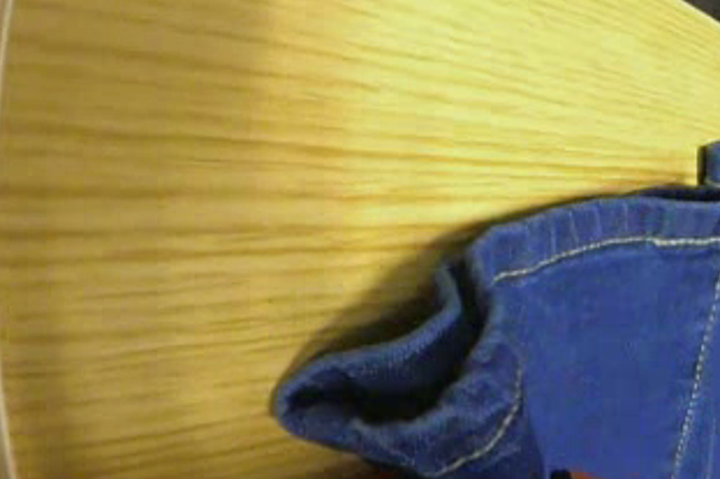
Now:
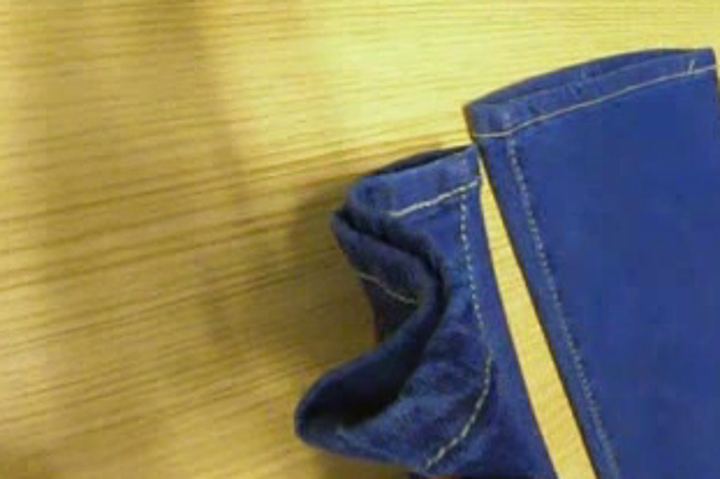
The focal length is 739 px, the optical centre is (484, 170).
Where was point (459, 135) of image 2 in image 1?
[663, 177]
